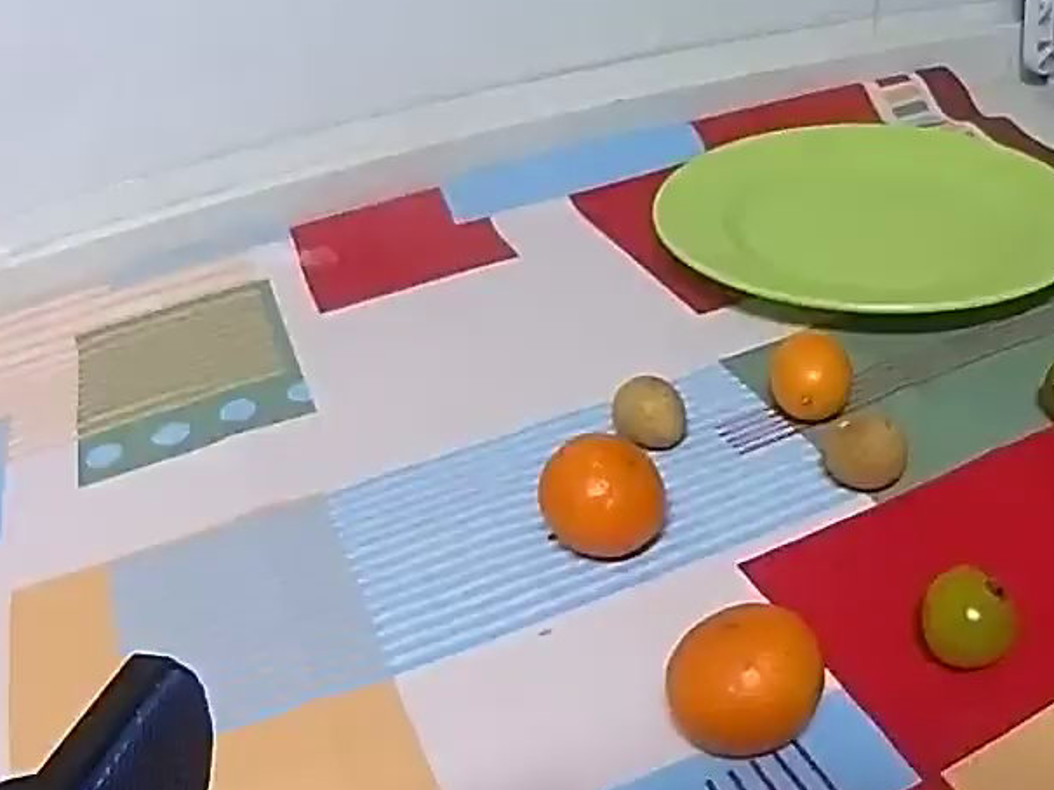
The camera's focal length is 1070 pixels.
Query: Which image half, left or right, should the arm drop a lid in so it is on the other side from the orange at (745, 676)?
A: right B: left
Result: B
Query: If the image were rotated a full 360 degrees, which side would the green plate at (840, 213) be on, left or right?
A: right B: left
Result: A
